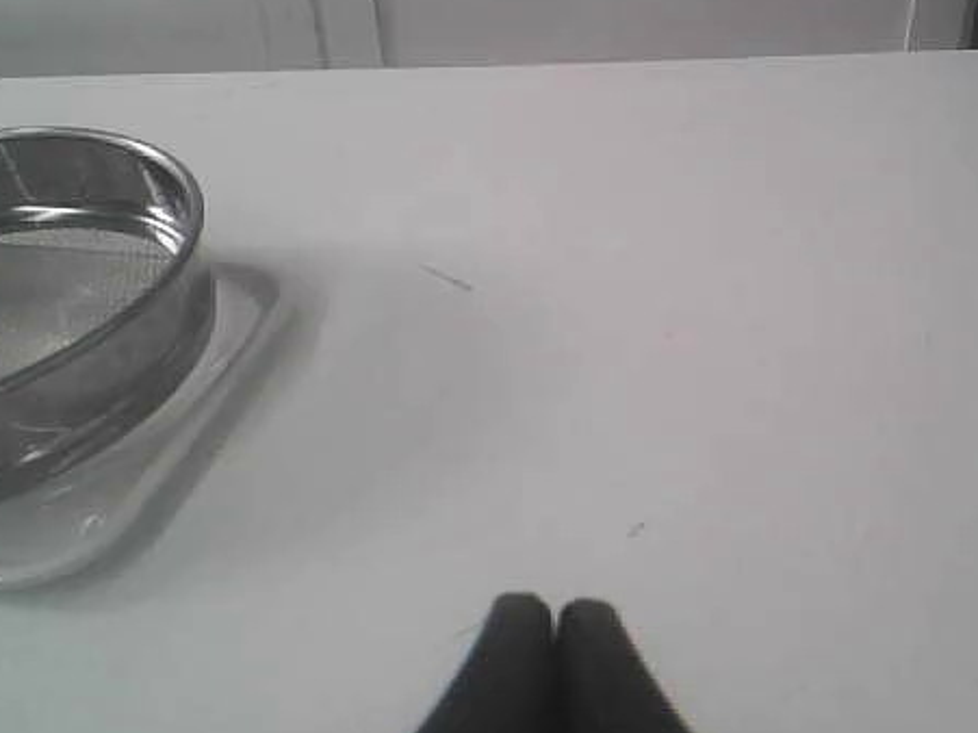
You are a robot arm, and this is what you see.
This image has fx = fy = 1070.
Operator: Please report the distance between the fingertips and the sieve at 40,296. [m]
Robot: 0.42 meters
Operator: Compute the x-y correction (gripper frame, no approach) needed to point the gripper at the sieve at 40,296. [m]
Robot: left: 0.22 meters / down: 0.06 meters
